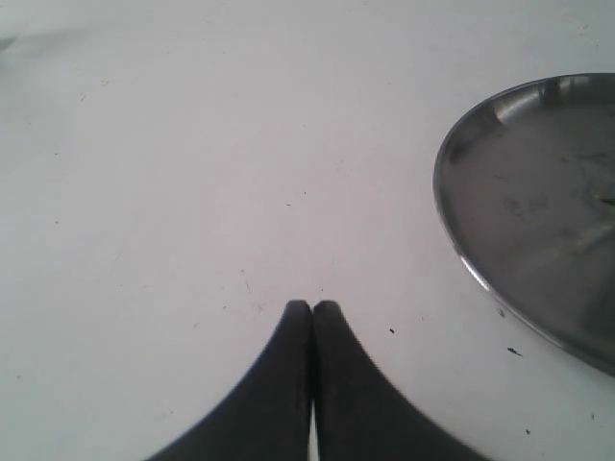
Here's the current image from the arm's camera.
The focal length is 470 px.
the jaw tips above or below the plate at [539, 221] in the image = below
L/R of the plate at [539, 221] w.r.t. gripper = right
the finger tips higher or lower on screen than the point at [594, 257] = lower
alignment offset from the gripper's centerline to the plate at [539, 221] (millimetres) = 137 right, 34 down
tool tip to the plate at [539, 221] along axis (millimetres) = 162
